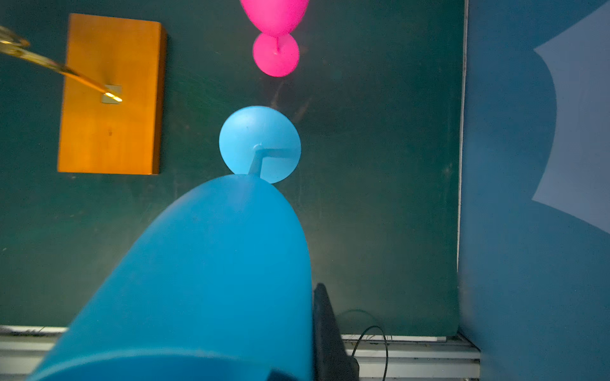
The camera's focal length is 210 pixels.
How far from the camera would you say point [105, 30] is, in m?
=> 0.310
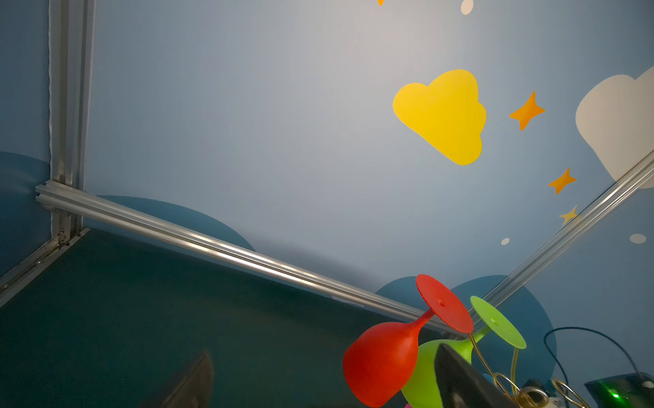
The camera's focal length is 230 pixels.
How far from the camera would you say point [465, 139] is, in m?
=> 0.501
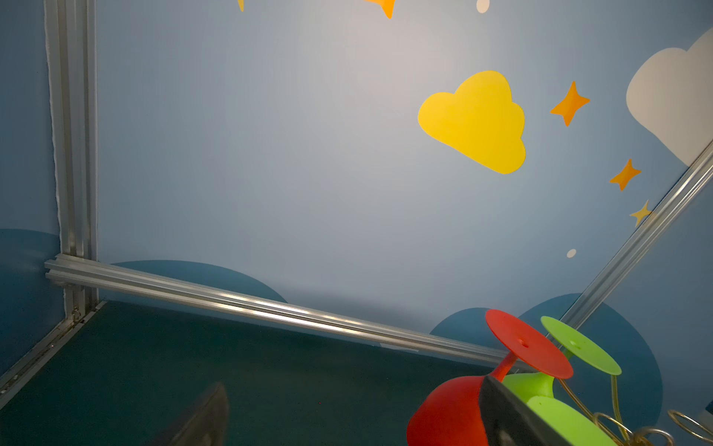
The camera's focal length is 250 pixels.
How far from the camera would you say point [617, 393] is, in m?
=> 0.641
